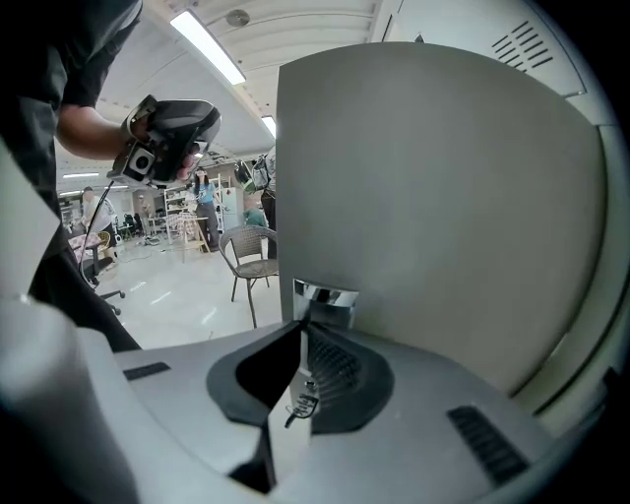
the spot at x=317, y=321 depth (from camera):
0.10 metres
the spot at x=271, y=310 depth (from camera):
1.32 metres
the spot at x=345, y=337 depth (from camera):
0.08 metres
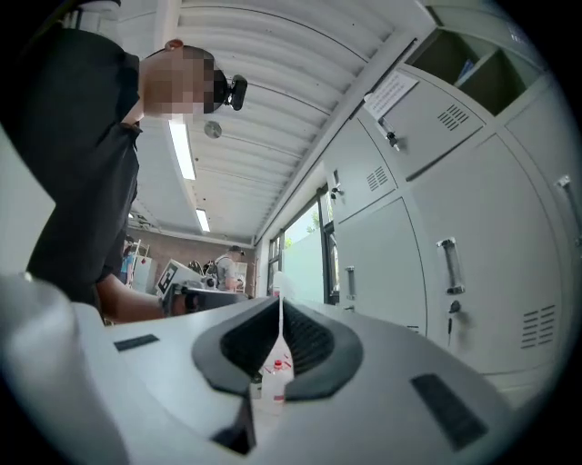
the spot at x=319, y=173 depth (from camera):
1.81 metres
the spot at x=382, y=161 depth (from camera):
0.36 metres
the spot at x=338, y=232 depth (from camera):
0.53 metres
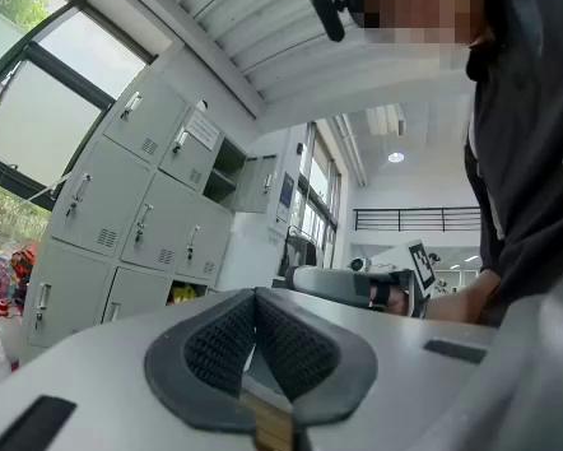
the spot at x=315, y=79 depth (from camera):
1.67 metres
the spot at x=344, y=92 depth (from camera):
1.56 metres
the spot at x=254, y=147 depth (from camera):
2.14 metres
